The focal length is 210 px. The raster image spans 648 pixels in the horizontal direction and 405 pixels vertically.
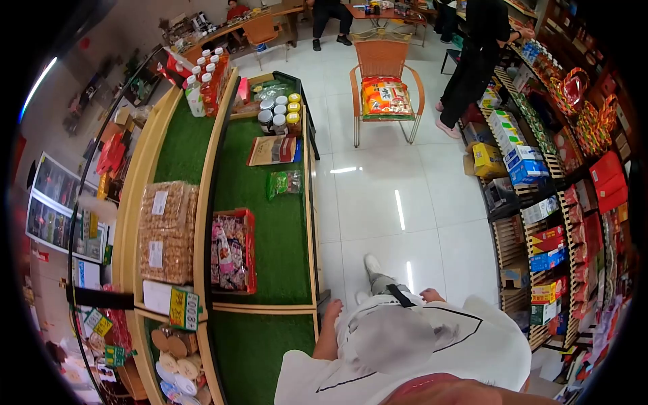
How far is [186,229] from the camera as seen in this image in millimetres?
534

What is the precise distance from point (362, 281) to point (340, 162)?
1.02 metres

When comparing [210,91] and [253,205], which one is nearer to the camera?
[210,91]

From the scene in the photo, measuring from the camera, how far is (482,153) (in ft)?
4.58

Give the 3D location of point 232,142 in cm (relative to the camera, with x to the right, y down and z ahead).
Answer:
(-62.0, -39.3, 118.7)

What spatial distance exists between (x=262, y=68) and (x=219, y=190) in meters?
2.41

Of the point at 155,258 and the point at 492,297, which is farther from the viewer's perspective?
the point at 492,297

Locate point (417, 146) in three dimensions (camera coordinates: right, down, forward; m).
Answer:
(0.828, -0.533, 1.766)

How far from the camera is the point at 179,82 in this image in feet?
2.51

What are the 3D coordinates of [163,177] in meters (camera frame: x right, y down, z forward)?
(-0.690, -0.106, 0.654)

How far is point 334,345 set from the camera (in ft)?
1.68

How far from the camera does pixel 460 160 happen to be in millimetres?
1641

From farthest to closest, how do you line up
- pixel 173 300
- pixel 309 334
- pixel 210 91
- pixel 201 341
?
pixel 309 334, pixel 210 91, pixel 201 341, pixel 173 300

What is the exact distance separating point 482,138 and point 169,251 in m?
2.24

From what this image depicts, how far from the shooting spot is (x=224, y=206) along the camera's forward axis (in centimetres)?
110.7

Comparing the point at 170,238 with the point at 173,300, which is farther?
the point at 170,238

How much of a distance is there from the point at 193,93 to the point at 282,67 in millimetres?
2314

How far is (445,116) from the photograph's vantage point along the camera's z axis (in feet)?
5.30

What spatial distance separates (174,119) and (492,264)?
95.43 inches

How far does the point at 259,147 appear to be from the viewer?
43.81 inches

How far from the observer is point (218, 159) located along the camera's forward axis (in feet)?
2.38

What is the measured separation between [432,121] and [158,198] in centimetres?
218.4

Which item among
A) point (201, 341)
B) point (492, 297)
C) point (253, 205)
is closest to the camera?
point (201, 341)
